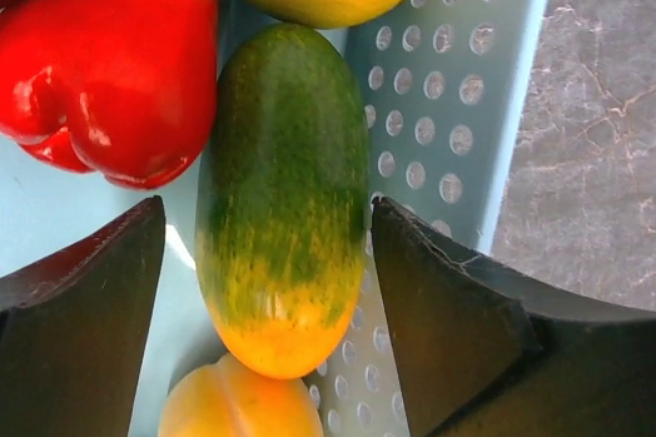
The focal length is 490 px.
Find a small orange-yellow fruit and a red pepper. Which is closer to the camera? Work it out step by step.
Small orange-yellow fruit: at (235, 410), depth ≈ 16.9 cm
Red pepper: at (110, 59), depth ≈ 11.7 cm
Compare the depths: 11.7 < 16.9
Closer: red pepper
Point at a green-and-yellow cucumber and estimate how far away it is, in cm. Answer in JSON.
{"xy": [286, 184], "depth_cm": 13.5}
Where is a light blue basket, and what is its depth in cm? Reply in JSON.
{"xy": [448, 98], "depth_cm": 14.8}
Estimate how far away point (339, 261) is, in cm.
14.0
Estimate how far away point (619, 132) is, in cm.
27.5
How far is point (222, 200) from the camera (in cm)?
14.3
